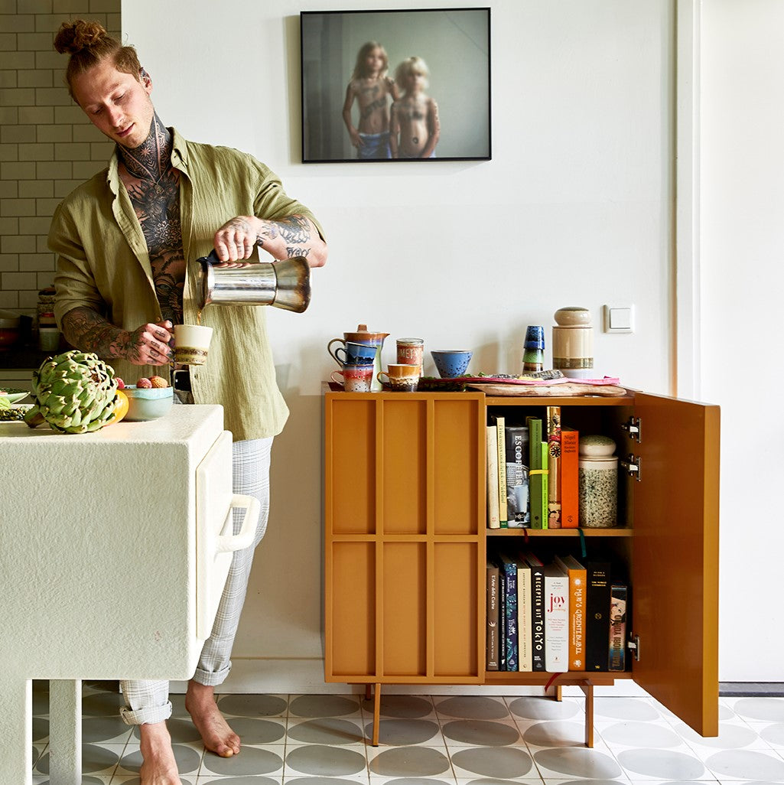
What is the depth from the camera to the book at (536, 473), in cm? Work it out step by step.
Edges: (536, 418), (538, 529)
Physical span across the line of sight ≈ 30.2 cm
Span in the image = √((538 - 536)² + (529 - 418)²) = 111 px
Focal length ≈ 830 px
Depth = focal length × physical span / span in the image = 830 × 30.2 / 111 = 225.8 cm
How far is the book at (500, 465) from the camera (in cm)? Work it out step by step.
Edges: (500, 416), (503, 527)
Physical span across the line of sight ≈ 30.1 cm
Span in the image = √((503 - 500)² + (527 - 416)²) = 111 px
Depth = focal length × physical span / span in the image = 830 × 30.1 / 111 = 225.1 cm
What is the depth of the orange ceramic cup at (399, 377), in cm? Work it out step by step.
Edges: (378, 376), (420, 378)
Physical span across the line of sight ≈ 11.3 cm
Span in the image = √((420 - 378)² + (378 - 376)²) = 42 px
Depth = focal length × physical span / span in the image = 830 × 11.3 / 42 = 223.3 cm
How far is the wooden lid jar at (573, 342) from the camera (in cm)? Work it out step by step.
Edges: (573, 306), (573, 377)
Physical span across the line of sight ≈ 20.4 cm
Span in the image = 377 - 306 = 71 px
Depth = focal length × physical span / span in the image = 830 × 20.4 / 71 = 238.5 cm
